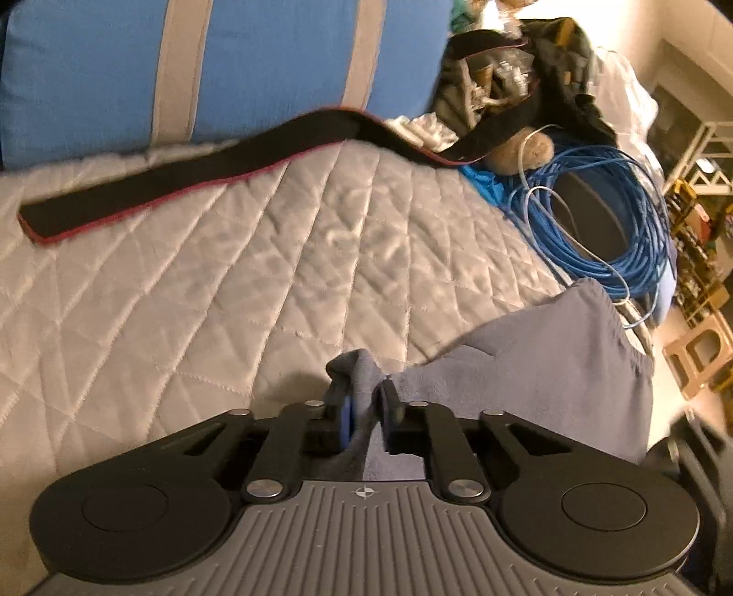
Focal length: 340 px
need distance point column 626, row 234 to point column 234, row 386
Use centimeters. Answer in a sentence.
A string stretched from point column 626, row 234 to point column 234, row 386 would measure 59.6 cm.

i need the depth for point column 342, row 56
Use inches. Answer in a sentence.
From where the picture was taken, point column 342, row 56 is about 12.4 in away.

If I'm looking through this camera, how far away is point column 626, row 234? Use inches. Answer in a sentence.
Measured from the camera, point column 626, row 234 is 17.1 in away.

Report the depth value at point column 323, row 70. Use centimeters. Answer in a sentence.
The distance between the lens and point column 323, row 70 is 31.2 cm.

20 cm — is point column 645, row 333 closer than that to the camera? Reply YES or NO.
NO

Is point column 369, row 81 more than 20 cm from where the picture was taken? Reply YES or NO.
YES

